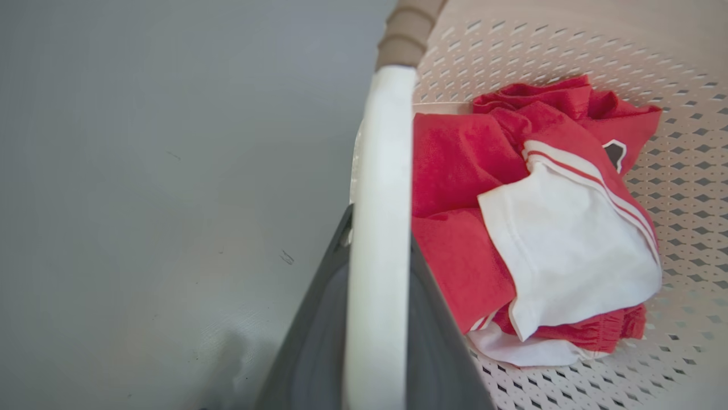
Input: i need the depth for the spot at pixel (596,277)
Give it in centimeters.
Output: About 15.5 centimeters from the camera.
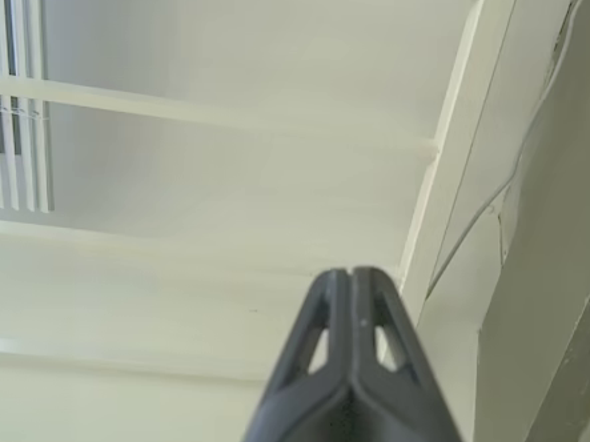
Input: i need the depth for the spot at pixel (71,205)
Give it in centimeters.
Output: About 105.8 centimeters from the camera.
